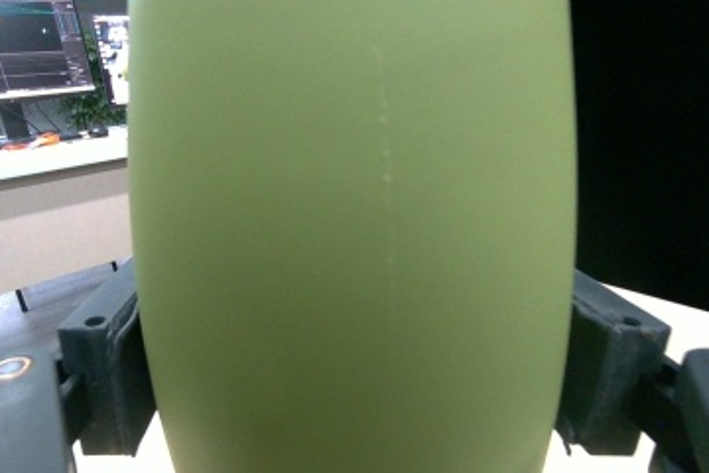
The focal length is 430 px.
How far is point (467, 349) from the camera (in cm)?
5.6
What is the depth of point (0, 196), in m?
1.27
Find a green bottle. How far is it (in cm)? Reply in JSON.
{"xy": [353, 131], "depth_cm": 5.0}
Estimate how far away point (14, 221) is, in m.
1.31
